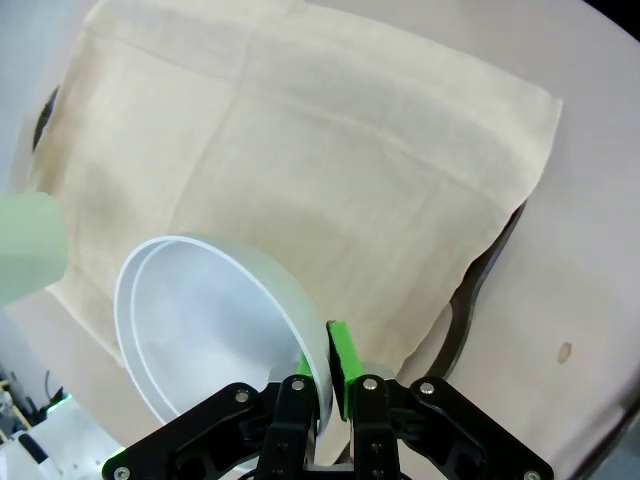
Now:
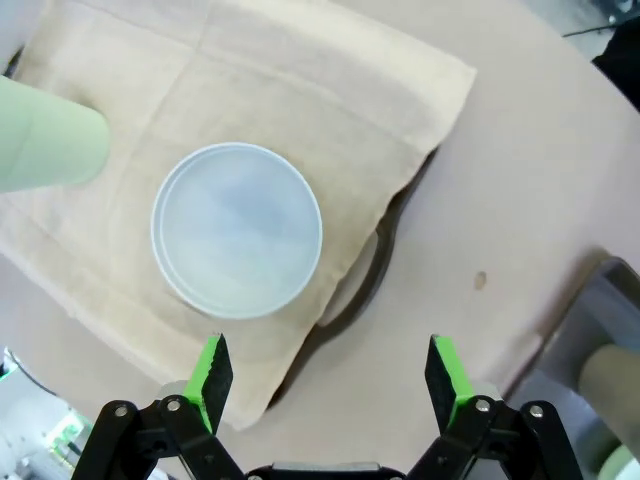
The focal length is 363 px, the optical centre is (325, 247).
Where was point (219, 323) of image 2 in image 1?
hidden
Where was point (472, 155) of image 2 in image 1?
[562, 207]
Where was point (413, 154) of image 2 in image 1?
[495, 212]
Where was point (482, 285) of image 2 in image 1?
[566, 357]
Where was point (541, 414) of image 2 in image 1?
on the gripper
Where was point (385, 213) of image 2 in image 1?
[461, 282]
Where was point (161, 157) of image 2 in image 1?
[205, 212]
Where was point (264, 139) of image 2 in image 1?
[319, 194]
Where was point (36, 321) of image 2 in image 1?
[86, 366]
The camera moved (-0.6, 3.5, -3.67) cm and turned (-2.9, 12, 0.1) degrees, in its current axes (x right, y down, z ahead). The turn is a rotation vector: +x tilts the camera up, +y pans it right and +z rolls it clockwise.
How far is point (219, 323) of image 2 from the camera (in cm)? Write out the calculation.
Same point in image 1: hidden, so can't triangulate
Depth by eye ≈ 28.5 cm
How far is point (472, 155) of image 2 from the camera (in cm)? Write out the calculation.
Same point in image 1: (562, 207)
Lens distortion: too large to triangulate
Depth by eye ≈ 26.4 cm
